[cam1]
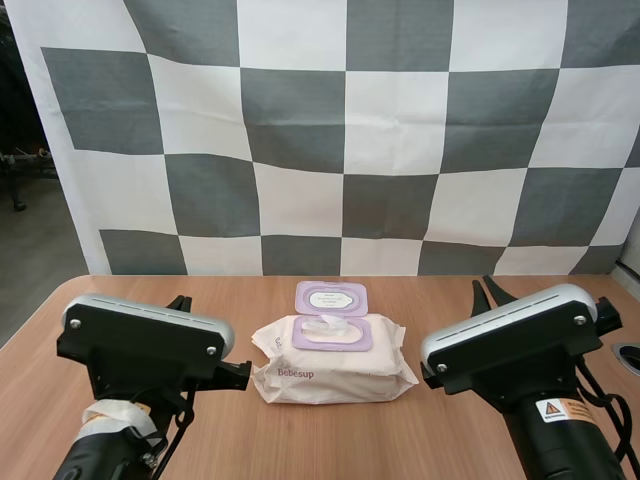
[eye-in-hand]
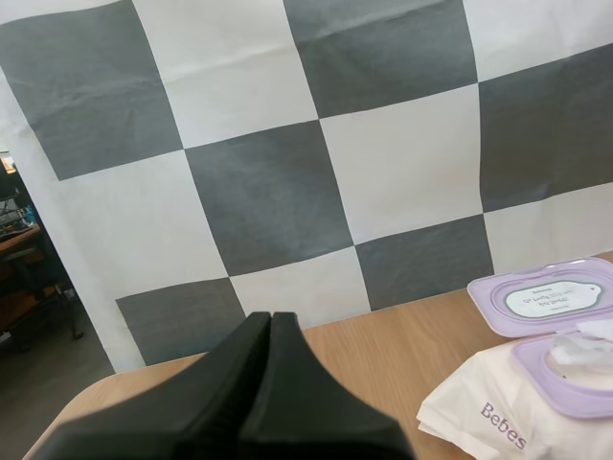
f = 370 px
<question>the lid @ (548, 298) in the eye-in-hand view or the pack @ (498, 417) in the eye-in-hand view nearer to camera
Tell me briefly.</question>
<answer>The pack.</answer>
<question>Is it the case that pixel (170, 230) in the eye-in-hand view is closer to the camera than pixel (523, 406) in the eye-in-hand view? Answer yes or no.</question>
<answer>no</answer>
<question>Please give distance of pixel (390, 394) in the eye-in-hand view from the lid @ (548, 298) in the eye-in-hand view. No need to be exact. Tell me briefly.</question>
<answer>~16 cm</answer>
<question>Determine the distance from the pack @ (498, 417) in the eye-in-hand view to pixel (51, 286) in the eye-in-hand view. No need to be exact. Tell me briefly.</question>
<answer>Roughly 305 cm in a straight line.</answer>
